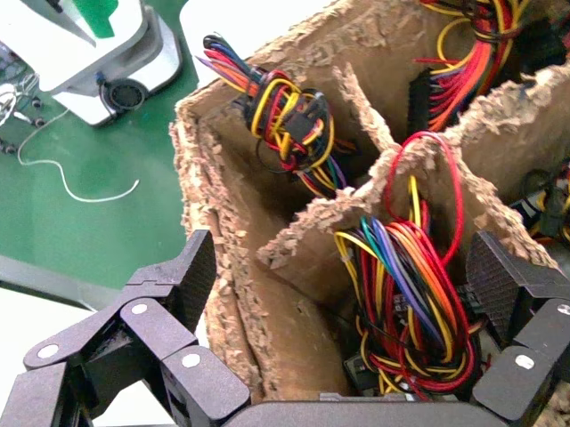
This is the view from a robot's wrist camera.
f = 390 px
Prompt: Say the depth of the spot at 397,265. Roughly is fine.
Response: The photo places the spot at 397,265 at a depth of 0.17 m.

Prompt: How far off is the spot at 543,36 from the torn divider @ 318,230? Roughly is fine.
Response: distance from the torn divider @ 318,230 to the spot at 543,36 is roughly 0.16 m

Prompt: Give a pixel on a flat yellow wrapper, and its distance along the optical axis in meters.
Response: This photo doesn't show any flat yellow wrapper.

